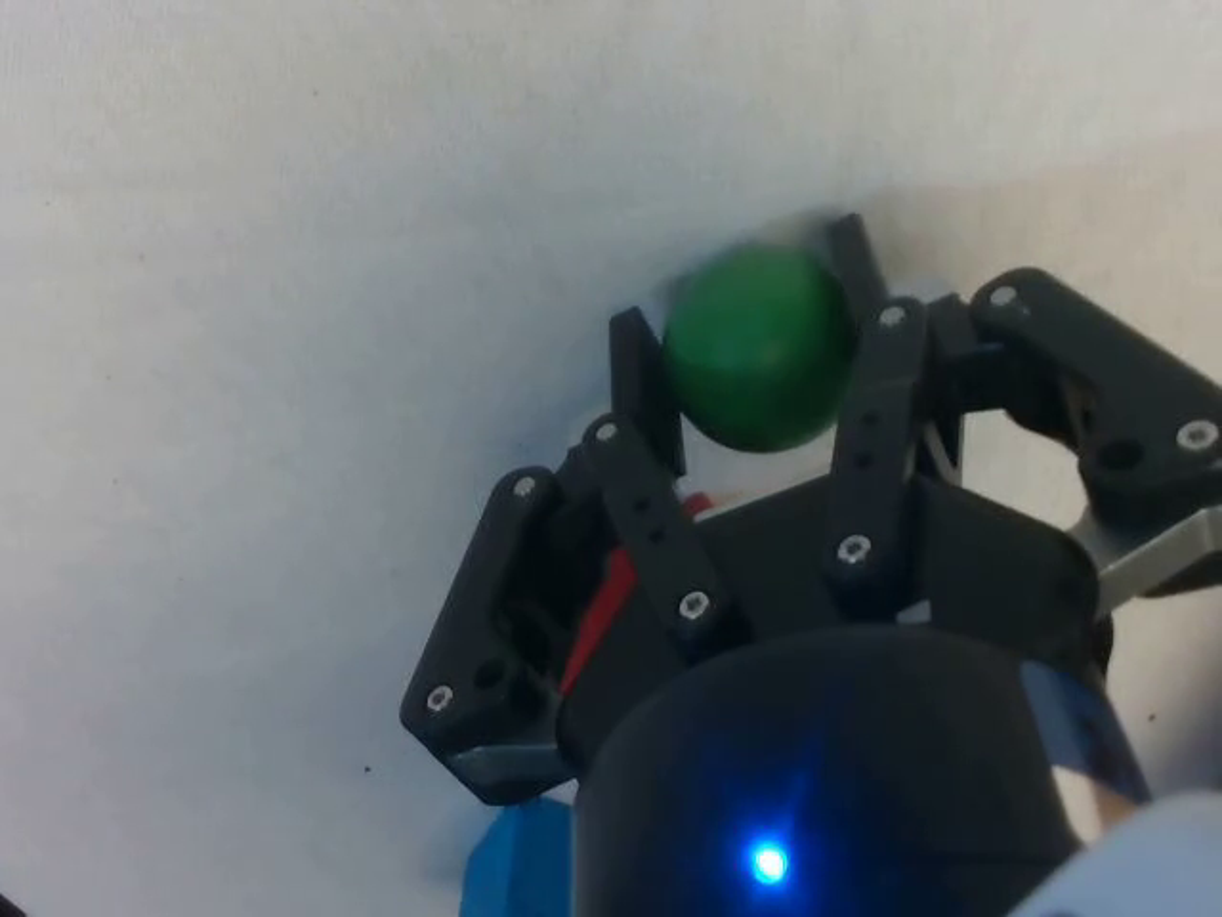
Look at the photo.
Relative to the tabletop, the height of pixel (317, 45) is 0 millimeters.
